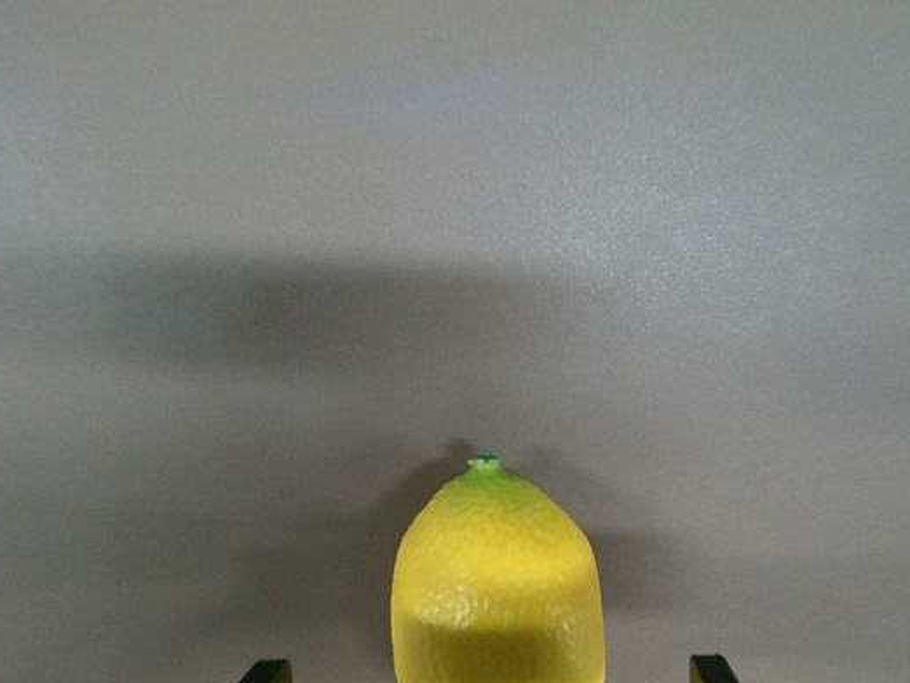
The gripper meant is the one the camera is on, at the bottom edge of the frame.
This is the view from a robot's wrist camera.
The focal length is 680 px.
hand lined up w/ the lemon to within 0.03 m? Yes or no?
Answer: yes
